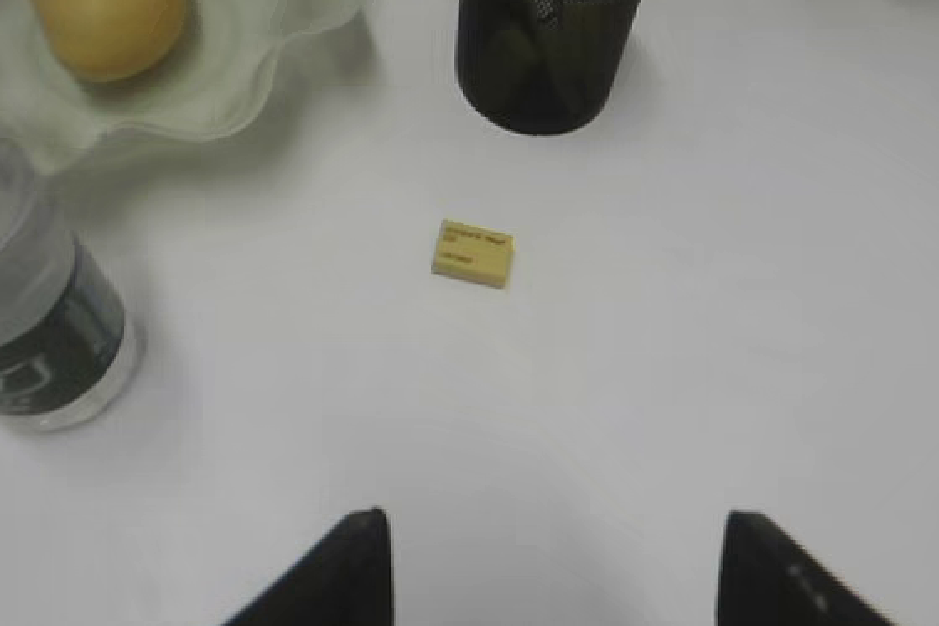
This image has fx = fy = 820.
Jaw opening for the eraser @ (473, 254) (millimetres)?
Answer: My estimate is 32 millimetres.
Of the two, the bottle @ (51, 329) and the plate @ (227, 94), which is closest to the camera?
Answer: The bottle is closest.
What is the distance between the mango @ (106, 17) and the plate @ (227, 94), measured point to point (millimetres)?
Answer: Best guess: 51 millimetres.
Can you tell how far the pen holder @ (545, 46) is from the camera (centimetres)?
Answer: I'd estimate 33.9 centimetres.
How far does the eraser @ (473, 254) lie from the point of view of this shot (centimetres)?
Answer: The eraser @ (473, 254) sits about 34.3 centimetres away.
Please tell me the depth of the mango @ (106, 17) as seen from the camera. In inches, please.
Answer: 12.8 inches, roughly.
